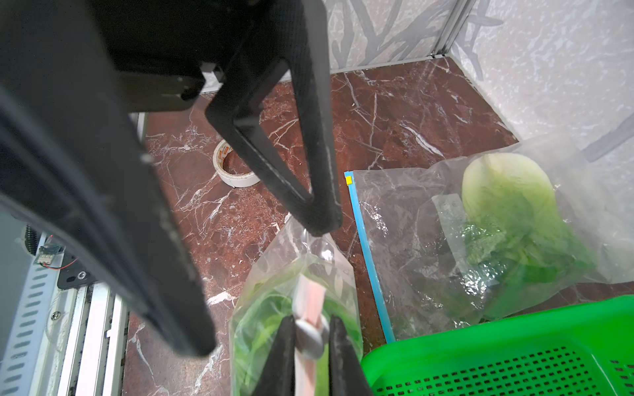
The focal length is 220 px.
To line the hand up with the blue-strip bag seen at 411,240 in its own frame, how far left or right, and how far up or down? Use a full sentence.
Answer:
The gripper should go 6.1 inches to the right and 4.7 inches down.
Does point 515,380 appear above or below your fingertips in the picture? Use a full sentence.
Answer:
Point 515,380 appears below the fingertips in the picture.
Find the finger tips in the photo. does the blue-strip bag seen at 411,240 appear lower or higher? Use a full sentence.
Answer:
In the photo, the blue-strip bag seen at 411,240 appears higher than the finger tips.
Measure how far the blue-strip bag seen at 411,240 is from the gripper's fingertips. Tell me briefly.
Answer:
It measures 11.6 inches.
